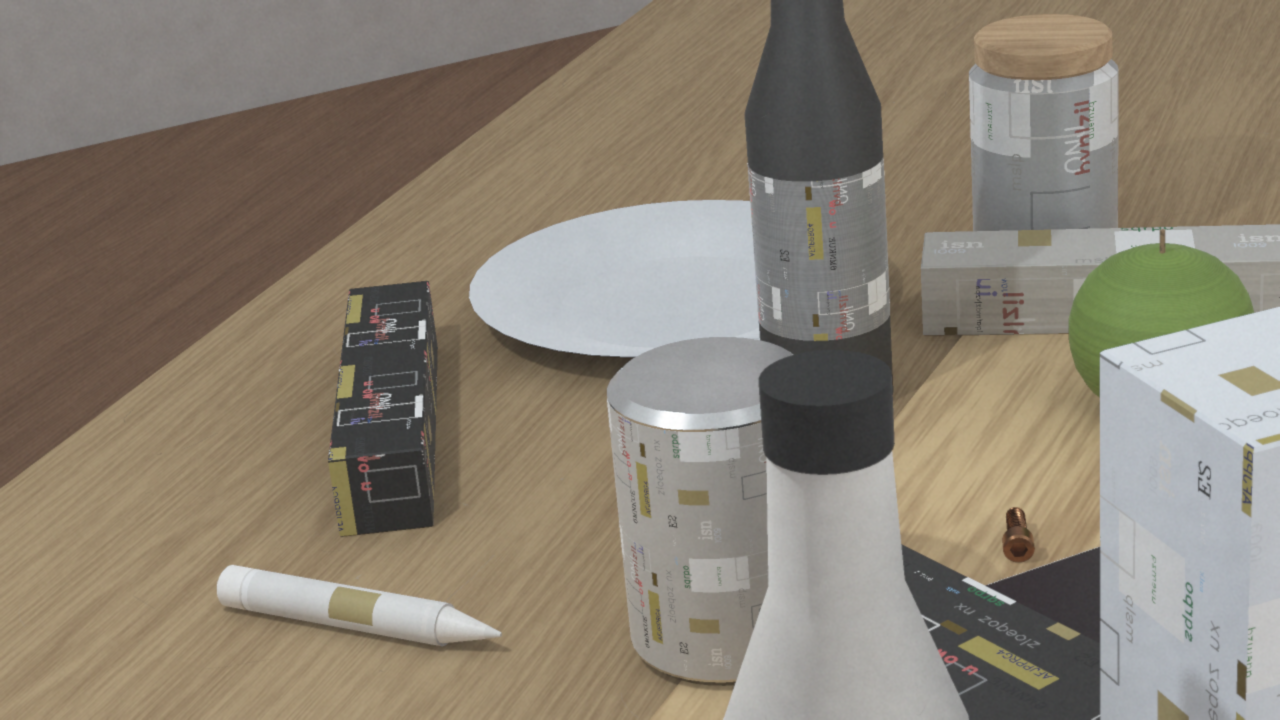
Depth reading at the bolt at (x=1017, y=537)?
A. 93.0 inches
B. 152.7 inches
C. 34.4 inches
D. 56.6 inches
C. 34.4 inches
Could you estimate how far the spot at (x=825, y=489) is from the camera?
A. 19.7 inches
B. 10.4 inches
A. 19.7 inches
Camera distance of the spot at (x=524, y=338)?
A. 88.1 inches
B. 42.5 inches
B. 42.5 inches
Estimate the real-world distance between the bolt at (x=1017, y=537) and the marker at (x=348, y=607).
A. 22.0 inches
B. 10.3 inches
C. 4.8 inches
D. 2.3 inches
B. 10.3 inches
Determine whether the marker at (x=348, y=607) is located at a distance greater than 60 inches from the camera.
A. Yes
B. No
B. No
